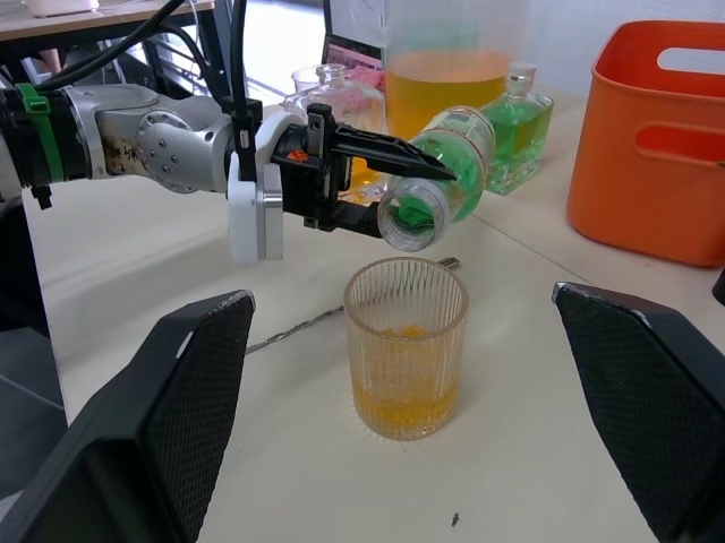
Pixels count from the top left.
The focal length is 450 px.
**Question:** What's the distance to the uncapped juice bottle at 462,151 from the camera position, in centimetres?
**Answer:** 30.9 centimetres

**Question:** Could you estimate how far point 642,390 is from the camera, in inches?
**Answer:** 2.8 inches

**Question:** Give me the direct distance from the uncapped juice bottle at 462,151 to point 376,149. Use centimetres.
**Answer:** 7.3 centimetres

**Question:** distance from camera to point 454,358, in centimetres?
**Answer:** 24.6 centimetres

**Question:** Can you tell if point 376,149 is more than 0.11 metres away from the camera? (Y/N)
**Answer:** Y

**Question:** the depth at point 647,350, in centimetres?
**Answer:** 7.0 centimetres

